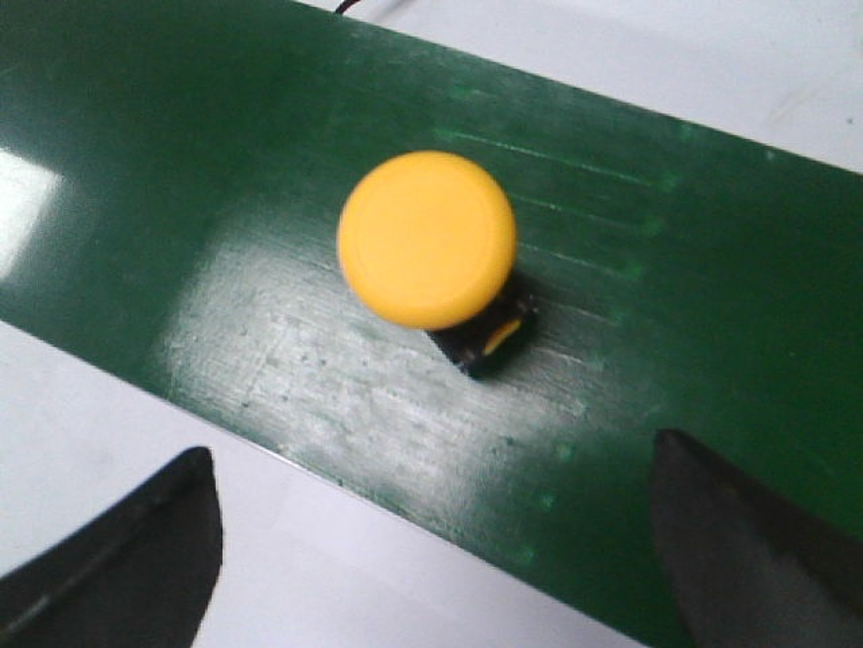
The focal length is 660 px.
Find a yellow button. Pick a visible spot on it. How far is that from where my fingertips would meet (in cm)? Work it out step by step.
Where the fingertips would meet: at (444, 490), depth ~ 11.7 cm
Yellow button: at (426, 228), depth ~ 13.8 cm
Forward = object depth - fingertip depth = 13.8 - 11.7 = 2.1 cm
Right of the fingertips ~ -0.3 cm
Down from the fingertips ~ -4.8 cm
Total distance = sqrt(forward**2 + right**2 + down**2) = sqrt(2.1**2 + (-0.3)**2 + (-4.8)**2) = 5.2 cm
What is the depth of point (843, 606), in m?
0.064
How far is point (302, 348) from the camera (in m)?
0.213
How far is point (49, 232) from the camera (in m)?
0.236
